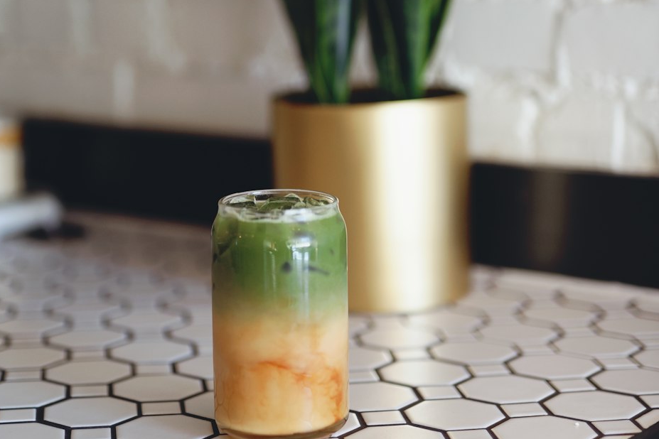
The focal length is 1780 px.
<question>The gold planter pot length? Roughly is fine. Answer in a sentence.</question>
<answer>It measures roughly 15 cm.</answer>
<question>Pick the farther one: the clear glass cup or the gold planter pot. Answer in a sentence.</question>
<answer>The gold planter pot lies farther out.</answer>
